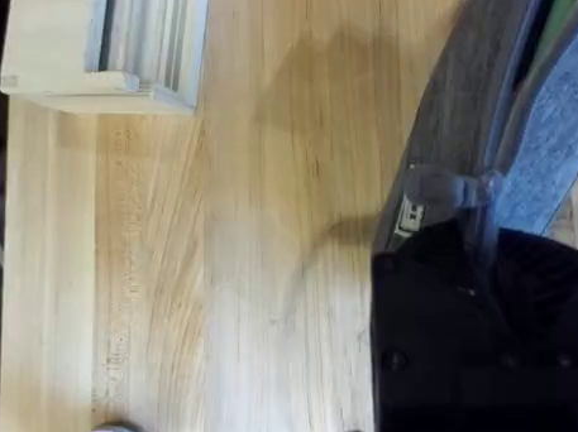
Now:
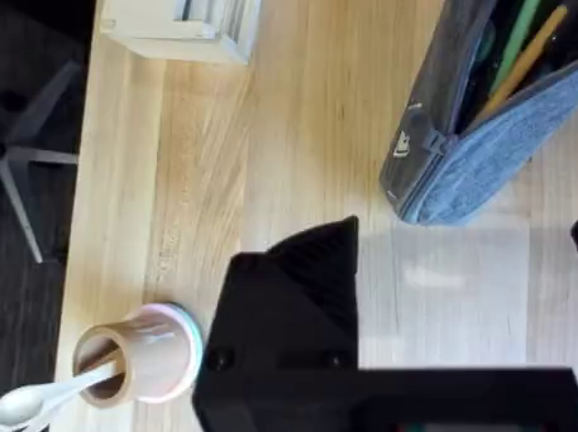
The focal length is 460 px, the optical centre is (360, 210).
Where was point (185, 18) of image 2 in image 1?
[102, 68]
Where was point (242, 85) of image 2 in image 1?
[189, 139]
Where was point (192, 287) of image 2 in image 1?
[150, 402]
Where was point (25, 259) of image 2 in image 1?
hidden
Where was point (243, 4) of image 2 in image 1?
[180, 39]
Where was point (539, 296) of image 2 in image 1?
out of view
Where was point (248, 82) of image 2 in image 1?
[197, 136]
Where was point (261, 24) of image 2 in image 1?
[206, 61]
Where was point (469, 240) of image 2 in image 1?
hidden
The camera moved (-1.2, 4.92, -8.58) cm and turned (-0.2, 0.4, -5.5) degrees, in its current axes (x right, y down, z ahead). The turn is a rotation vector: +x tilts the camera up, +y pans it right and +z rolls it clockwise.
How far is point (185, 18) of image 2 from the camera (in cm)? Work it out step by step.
Same point in image 1: (102, 68)
Lens distortion: small
With the camera's turn undone = (102, 68) rotated by (0.2, -0.4, 5.5) degrees = (112, 41)
Parallax in x = 112 - 185 = -73 px
Pixels from centre = 112 - 360 = -248 px
Depth = (focal length · move right - pixels from centre · move ahead) / parallax = (460 · (-1.2) - (-248) · (-8.58)) / (-73) = (-552 - 2127.84) / (-73) = -2679.84 / (-73) = 36.7 cm
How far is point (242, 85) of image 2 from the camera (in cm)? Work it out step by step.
Same point in image 1: (189, 139)
Lens distortion: small
With the camera's turn undone = (189, 139) rotated by (0.2, -0.4, 5.5) degrees = (193, 121)
Parallax in x = 193 - 242 = -49 px
Pixels from centre = 193 - 360 = -167 px
Depth = (focal length · move right - pixels from centre · move ahead) / parallax = (460 · (-1.2) - (-167) · (-8.58)) / (-49) = (-552 - 1432.86) / (-49) = -1984.86 / (-49) = 40.5 cm
